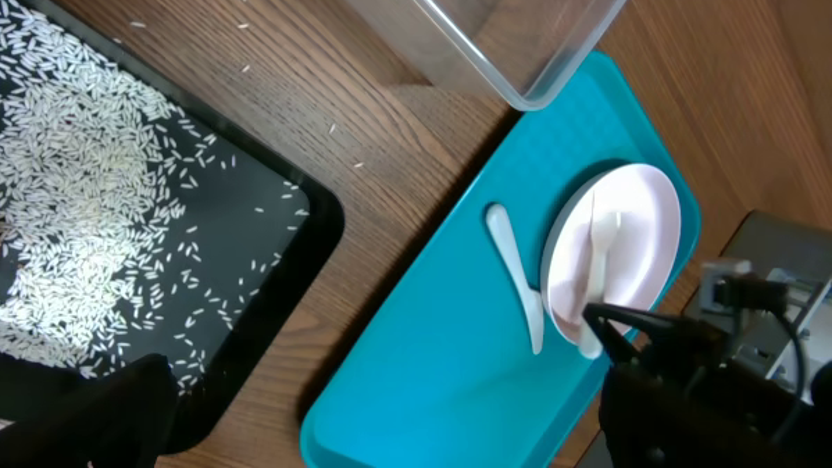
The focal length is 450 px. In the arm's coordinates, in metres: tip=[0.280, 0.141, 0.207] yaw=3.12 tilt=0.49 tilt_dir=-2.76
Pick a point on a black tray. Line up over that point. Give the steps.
Black tray: at (9, 397)
Going straight down, the gripper lands at: (234, 189)
Gap right in the picture ≈ -0.124 m
Gap up in the picture ≈ -0.096 m
Picture right, in the arm's axes = (cos(yaw), sin(yaw)) = (cos(3.12), sin(3.12)) = (-1.000, 0.022)
Picture up, in the arm's axes = (-sin(yaw), cos(yaw)) = (-0.022, -1.000)
Move = gap right × picture right + gap up × picture up = -0.124 × (-1.000, 0.022) + (-0.096) × (-0.022, -1.000) = (0.126, 0.093) m
Target = tip + move = (0.280, 0.141) + (0.126, 0.093) = (0.406, 0.234) m
Length of the move = √(0.126² + 0.093²) = 0.157 m
Lined up to begin with (within 0.02 m)? 0.157 ≥ 0.02, so no
